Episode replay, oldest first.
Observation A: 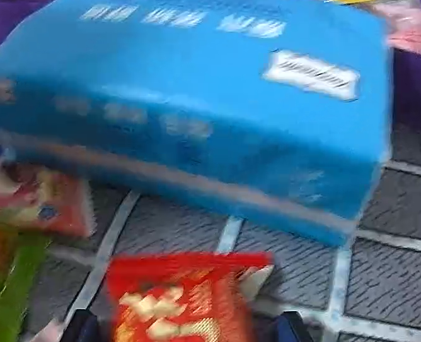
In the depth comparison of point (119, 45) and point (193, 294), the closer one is point (193, 294).
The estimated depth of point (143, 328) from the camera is 10cm.
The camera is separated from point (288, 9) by 14cm.
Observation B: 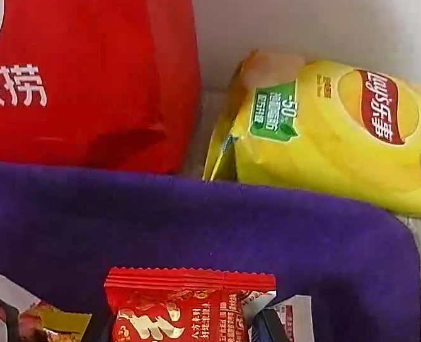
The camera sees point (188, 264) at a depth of 21cm.
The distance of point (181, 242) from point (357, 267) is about 10cm.
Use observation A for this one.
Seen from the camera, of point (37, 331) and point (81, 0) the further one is point (81, 0).
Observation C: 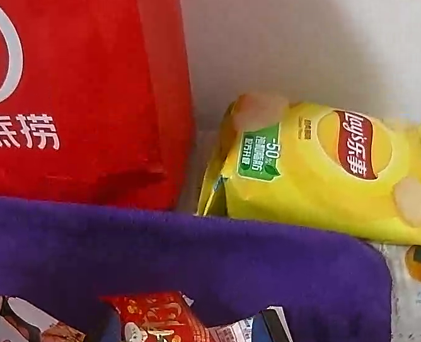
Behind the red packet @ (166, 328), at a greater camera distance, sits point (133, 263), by 7cm.
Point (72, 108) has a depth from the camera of 21cm.
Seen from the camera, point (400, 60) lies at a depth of 30cm.
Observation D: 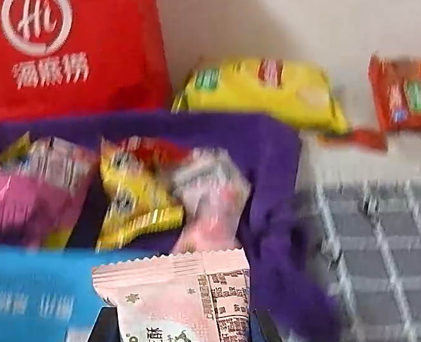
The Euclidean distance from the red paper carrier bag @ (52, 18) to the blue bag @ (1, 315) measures 30cm.
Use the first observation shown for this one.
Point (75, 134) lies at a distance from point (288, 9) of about 9cm.
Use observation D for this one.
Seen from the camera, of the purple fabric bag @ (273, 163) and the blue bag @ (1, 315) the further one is the purple fabric bag.
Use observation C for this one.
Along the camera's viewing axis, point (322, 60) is 32cm out.
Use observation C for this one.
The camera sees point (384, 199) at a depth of 25cm.
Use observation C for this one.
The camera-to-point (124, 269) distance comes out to 25cm.
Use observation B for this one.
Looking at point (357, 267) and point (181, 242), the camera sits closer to point (357, 267).
